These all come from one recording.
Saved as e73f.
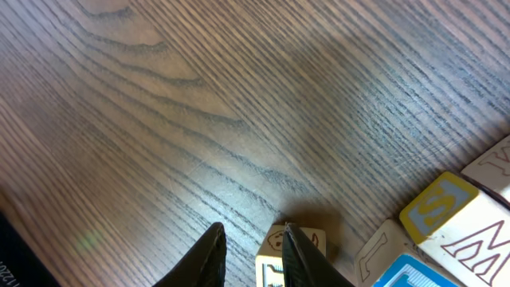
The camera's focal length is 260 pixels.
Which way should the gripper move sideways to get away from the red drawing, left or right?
left
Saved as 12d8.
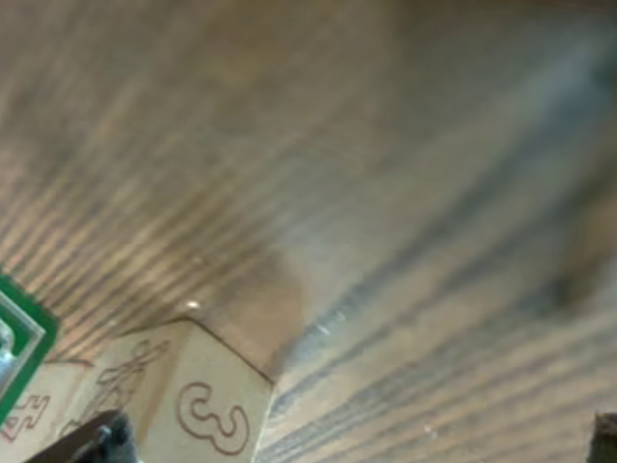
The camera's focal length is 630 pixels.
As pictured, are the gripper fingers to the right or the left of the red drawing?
right
